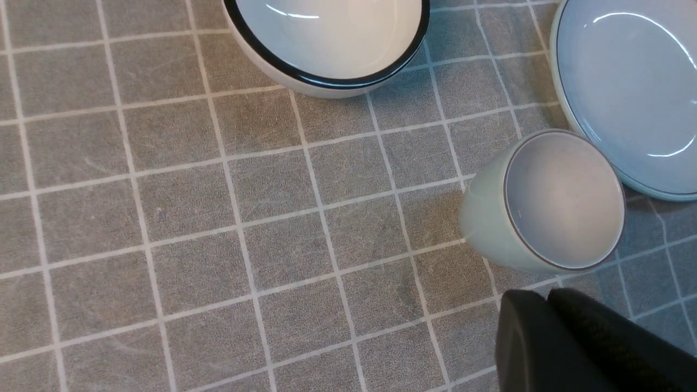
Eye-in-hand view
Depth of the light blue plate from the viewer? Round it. ~37cm
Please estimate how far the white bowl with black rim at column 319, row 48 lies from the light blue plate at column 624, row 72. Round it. ~24cm
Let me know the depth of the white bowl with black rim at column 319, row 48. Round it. ~28cm
